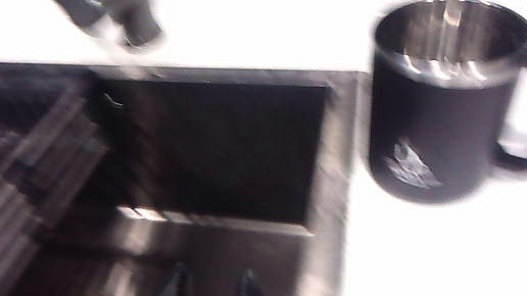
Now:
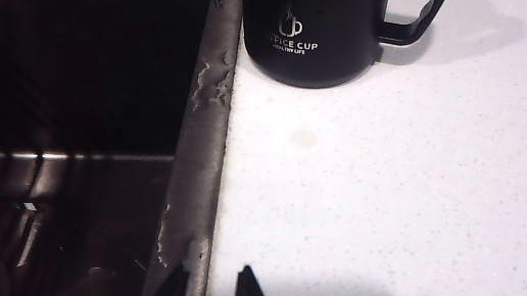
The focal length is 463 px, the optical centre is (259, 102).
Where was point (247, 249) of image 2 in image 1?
out of view
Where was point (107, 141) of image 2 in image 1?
[224, 208]
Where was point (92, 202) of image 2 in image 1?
[210, 265]
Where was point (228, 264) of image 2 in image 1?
out of view
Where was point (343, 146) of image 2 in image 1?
[460, 276]
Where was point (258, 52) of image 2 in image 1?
[376, 171]
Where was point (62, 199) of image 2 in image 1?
[184, 259]
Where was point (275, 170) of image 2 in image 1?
out of view
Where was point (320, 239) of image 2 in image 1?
out of view
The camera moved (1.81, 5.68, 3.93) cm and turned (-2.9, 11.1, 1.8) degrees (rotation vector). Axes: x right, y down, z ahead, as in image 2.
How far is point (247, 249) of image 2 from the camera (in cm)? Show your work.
In image 1: out of view, so can't triangulate
Estimated depth ≈ 19.7 cm
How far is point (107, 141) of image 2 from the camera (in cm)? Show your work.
In image 1: (224, 208)
Lens distortion: small
With the camera's turn undone = (224, 208) rotated by (2.9, -11.1, -1.8) degrees = (135, 189)
Disparity in y = 189 - 141 = 48 px
Pixels from centre = 189 - 102 = 87 px
Depth = (focal length × move down - pixels from centre × move ahead) / disparity = (463 × 5.68 - 87 × 3.93) / 48 = (2629.84 - 341.91) / 48 = 2287.93 / 48 = 47.7 cm
